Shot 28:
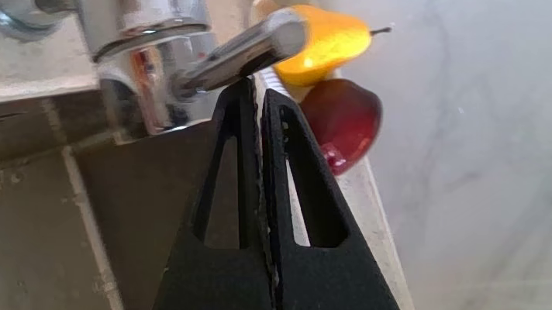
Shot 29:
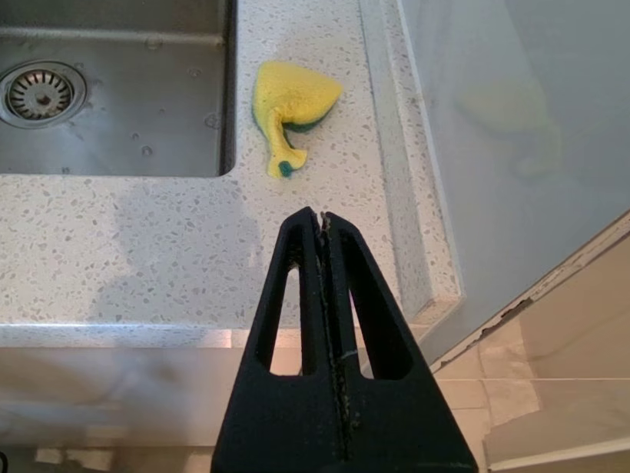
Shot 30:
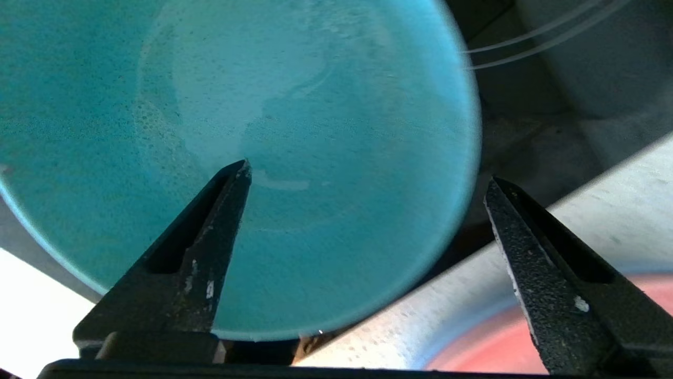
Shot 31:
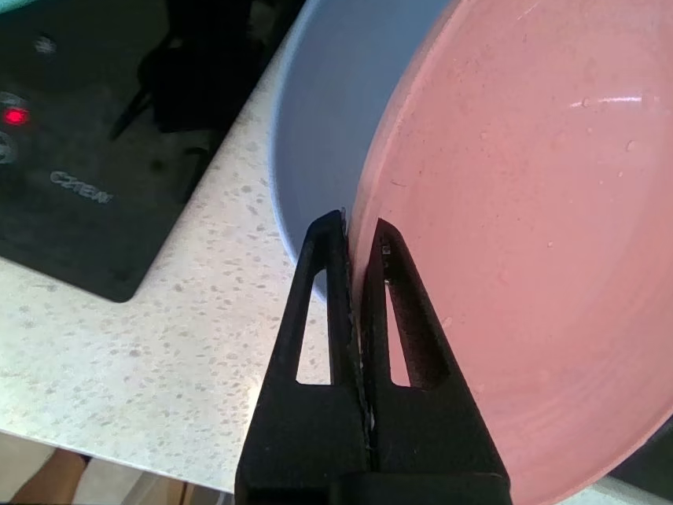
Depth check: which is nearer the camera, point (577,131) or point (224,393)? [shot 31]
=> point (577,131)
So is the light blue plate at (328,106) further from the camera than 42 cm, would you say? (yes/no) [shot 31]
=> No
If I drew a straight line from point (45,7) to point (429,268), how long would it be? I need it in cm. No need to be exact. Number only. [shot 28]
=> 47
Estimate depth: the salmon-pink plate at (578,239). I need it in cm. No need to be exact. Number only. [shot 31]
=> 20
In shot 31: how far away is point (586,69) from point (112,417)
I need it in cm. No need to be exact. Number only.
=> 26
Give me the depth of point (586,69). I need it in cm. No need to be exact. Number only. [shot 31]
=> 17
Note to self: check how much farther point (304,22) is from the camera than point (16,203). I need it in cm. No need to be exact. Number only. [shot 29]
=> 12
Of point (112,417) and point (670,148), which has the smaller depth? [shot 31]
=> point (670,148)
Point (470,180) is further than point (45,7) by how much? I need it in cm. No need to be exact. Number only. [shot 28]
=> 32
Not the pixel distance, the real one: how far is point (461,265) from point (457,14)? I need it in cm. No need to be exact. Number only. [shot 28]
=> 25
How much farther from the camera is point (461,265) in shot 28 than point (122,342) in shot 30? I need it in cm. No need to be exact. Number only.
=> 48
